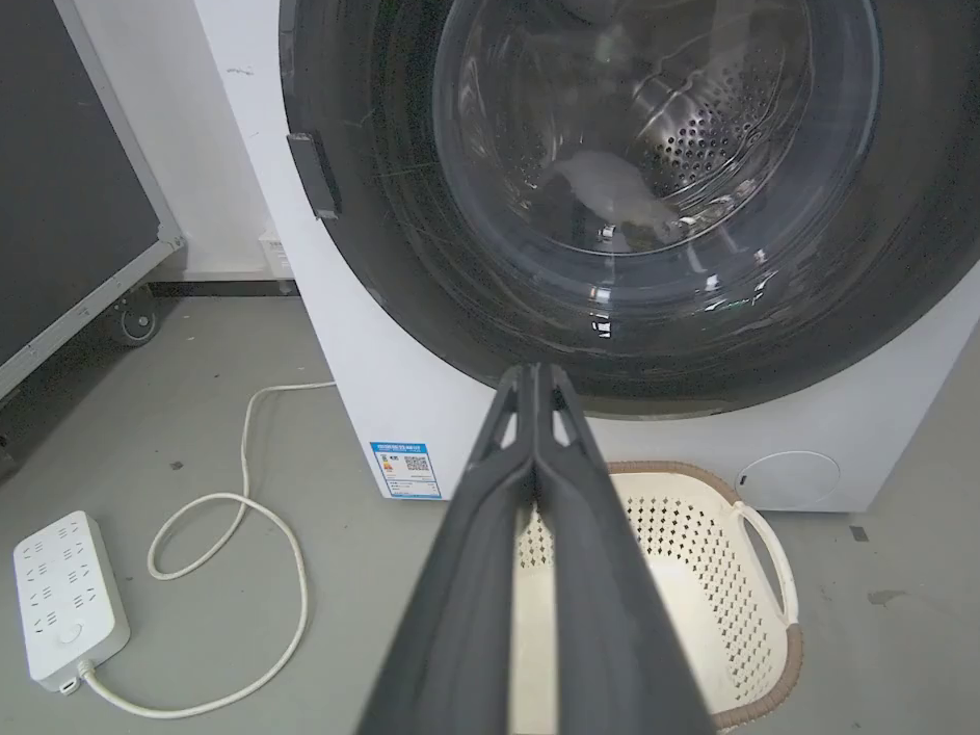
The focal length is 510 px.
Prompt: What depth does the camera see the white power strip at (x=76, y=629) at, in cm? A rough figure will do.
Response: 56 cm.

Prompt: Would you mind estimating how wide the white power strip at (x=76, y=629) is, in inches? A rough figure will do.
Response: 5 in.

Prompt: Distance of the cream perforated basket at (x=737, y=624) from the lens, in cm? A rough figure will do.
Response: 49 cm.

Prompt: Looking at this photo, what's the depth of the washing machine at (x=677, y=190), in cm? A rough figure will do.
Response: 43 cm.

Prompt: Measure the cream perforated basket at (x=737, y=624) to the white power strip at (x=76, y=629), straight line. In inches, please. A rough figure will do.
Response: 29 in.

